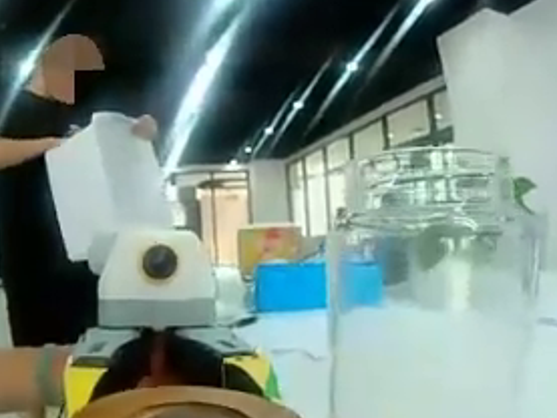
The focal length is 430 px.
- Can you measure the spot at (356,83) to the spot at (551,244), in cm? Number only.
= 303.8
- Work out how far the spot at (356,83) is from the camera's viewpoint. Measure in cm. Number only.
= 495.8
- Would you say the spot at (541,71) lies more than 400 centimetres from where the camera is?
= nope
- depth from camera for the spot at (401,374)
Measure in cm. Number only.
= 12.5
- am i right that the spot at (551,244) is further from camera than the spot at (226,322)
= yep
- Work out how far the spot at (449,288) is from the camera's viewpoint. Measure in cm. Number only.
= 12.1
